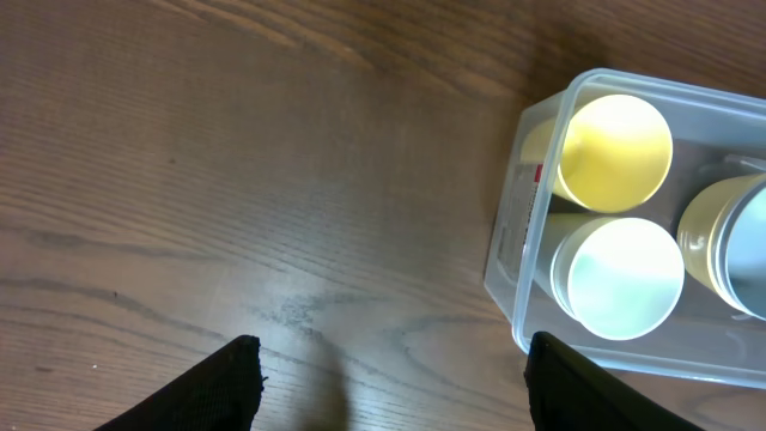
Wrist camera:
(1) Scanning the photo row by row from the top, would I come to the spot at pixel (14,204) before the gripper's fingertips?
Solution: Yes.
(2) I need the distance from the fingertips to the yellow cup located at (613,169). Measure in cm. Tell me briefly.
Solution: Roughly 26.4 centimetres.
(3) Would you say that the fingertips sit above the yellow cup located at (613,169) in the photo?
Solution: No.
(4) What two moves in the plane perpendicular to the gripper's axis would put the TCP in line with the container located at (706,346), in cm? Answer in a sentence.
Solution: Shift 31.3 centimetres to the right and 20.7 centimetres down.
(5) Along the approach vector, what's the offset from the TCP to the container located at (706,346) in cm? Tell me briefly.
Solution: About 21.1 centimetres, forward only.
